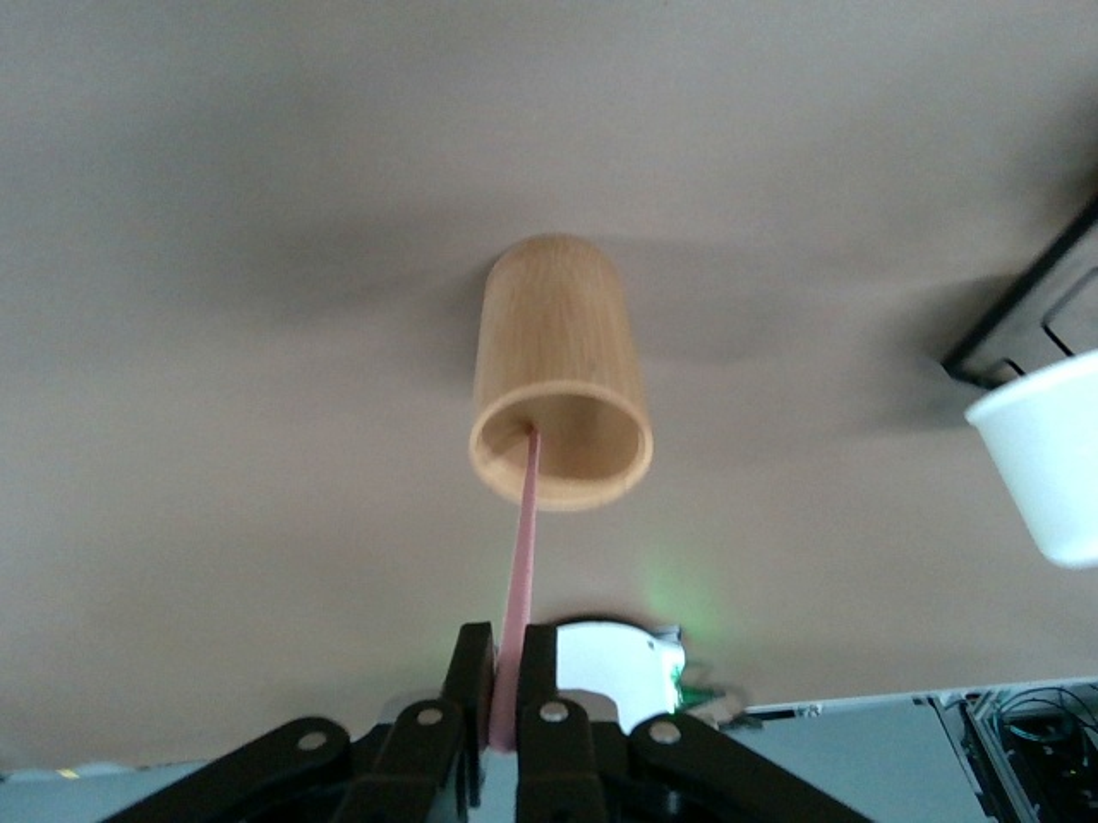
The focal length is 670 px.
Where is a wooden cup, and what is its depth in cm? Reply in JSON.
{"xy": [558, 372], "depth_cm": 28.2}
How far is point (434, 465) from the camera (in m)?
0.489
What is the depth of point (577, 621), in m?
0.646
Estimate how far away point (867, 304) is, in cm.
40.3
